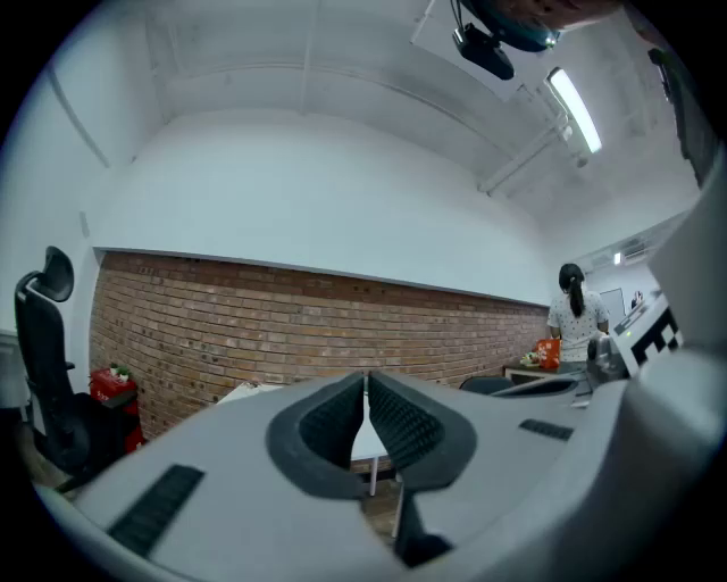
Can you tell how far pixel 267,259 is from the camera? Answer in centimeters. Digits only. 83.1
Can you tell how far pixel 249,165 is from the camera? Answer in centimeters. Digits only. 90.8
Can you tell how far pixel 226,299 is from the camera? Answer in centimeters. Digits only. 84.3
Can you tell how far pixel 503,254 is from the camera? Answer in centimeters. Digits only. 148.6
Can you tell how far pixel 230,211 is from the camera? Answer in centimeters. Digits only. 81.3
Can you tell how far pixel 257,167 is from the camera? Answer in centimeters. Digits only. 92.1
